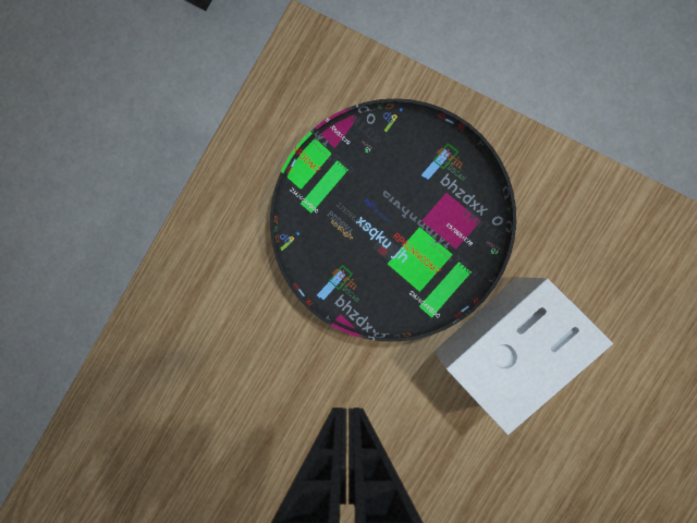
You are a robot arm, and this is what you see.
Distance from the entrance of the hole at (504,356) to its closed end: 0.4 centimeters
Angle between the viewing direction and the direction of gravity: 6 deg
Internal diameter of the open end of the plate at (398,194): 20.6 centimeters
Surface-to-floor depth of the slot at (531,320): 1.1 centimeters
